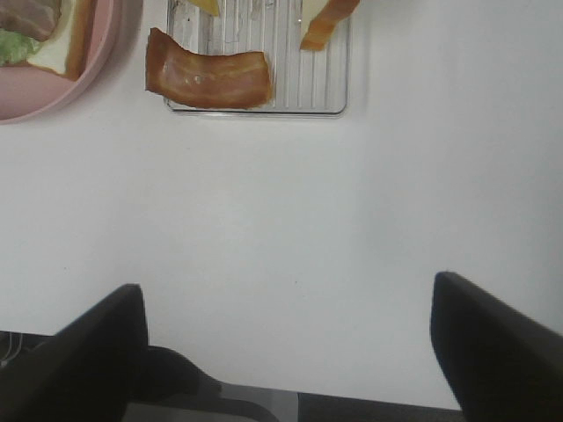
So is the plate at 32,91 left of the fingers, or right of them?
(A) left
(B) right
A
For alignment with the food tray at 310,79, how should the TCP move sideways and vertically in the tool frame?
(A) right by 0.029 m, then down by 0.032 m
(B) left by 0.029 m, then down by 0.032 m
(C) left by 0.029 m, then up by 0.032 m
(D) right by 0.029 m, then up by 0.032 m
D
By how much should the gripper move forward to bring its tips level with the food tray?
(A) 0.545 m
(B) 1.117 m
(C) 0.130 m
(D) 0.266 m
D
